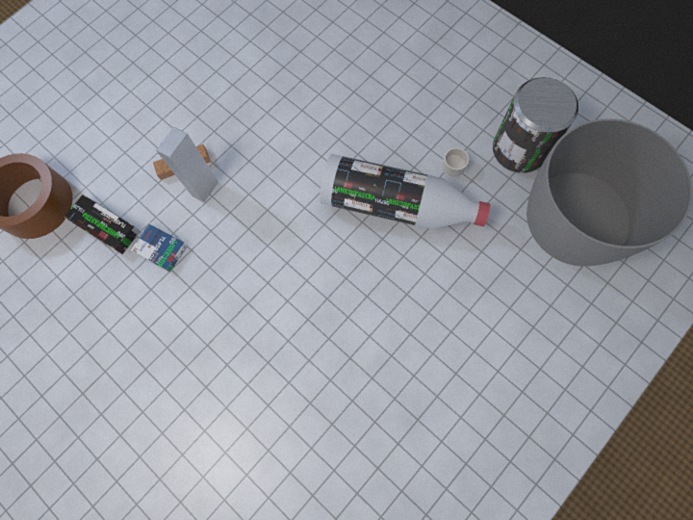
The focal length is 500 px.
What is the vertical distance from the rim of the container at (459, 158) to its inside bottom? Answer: 1.6 cm
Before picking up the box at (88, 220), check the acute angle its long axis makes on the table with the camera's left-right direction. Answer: 32 degrees
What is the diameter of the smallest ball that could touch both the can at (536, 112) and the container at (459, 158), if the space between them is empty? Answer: 3.9 cm
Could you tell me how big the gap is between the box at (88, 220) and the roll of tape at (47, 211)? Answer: 1.3 cm
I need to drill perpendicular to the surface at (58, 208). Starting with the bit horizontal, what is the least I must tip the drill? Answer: 0 degrees
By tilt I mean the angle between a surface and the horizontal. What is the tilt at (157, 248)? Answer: 0 degrees
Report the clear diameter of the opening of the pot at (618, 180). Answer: 15.1 cm
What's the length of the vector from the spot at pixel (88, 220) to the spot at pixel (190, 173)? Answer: 16.0 cm
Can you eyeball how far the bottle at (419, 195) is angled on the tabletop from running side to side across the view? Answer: 15 degrees
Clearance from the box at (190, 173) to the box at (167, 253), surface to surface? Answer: 6.1 cm
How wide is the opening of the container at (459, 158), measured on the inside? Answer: 2.9 cm
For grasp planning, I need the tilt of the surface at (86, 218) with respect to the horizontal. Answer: 0 degrees
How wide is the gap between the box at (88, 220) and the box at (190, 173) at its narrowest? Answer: 8.2 cm
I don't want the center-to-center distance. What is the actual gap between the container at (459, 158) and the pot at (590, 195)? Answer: 8.6 cm
